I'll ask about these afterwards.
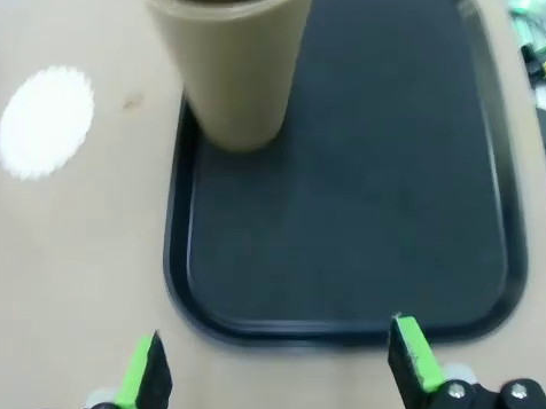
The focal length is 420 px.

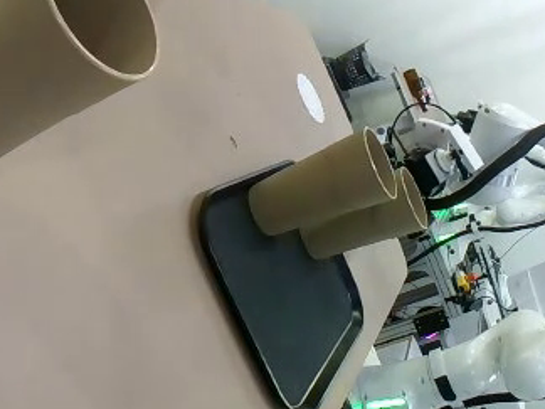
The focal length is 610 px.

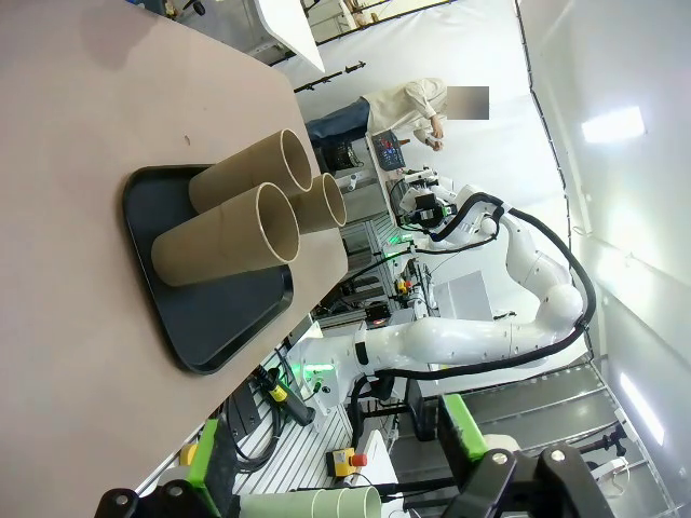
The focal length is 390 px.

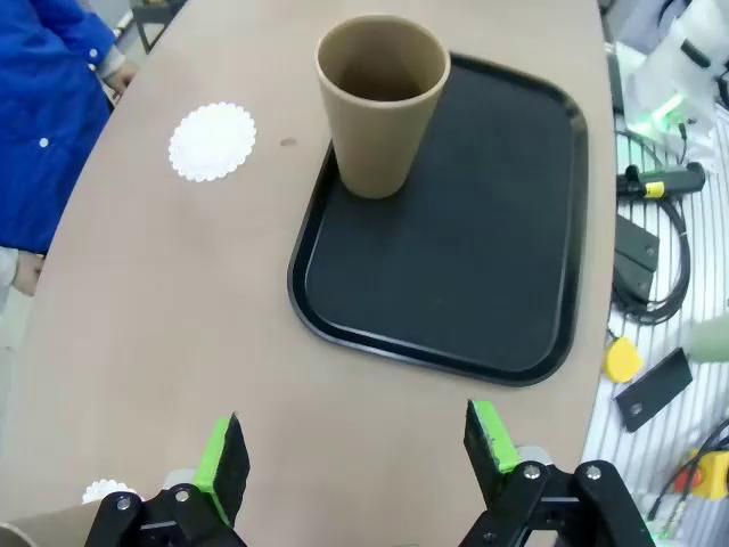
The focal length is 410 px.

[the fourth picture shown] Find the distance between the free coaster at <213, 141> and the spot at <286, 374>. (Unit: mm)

approximately 247 mm

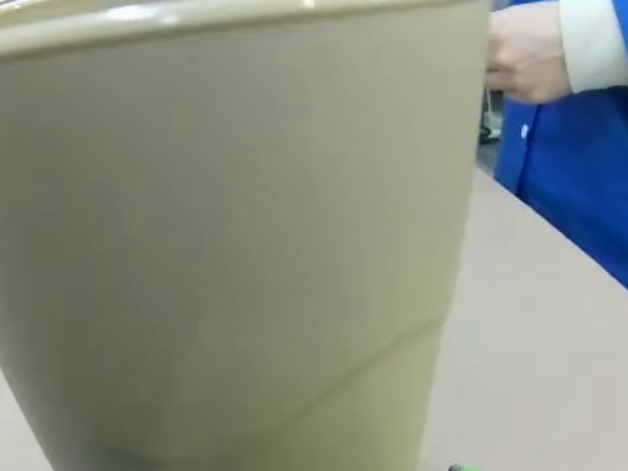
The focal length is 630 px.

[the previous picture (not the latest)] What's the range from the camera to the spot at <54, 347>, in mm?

approximately 343 mm

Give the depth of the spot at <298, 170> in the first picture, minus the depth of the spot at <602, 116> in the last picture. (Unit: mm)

-182 mm

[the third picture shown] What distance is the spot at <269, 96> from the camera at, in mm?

approximately 870 mm

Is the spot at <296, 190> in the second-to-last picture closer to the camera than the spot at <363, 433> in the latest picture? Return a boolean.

false

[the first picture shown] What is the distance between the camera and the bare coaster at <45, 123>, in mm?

approximately 313 mm

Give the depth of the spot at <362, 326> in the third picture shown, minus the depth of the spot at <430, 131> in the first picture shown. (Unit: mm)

2053 mm

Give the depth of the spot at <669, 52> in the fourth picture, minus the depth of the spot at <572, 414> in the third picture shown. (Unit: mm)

-2680 mm

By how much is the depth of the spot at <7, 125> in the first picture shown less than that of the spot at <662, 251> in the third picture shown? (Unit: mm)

1767 mm

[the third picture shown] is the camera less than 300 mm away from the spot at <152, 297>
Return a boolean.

false

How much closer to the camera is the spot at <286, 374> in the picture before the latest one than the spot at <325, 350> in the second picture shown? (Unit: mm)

403 mm

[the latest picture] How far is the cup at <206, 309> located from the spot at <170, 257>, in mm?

approximately 7 mm

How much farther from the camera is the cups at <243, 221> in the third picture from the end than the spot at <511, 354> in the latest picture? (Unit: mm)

106 mm

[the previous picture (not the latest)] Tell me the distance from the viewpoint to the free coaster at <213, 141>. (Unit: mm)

approximately 396 mm

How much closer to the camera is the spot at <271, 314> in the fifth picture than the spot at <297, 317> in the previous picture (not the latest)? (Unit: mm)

292 mm

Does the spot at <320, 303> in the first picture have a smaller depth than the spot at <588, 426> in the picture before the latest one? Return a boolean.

true

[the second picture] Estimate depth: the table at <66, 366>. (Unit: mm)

approximately 383 mm

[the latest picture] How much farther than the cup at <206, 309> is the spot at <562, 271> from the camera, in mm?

approximately 246 mm

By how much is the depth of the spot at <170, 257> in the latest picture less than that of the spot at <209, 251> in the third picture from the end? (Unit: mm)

322 mm

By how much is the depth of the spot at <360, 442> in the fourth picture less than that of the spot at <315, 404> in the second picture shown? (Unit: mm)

311 mm

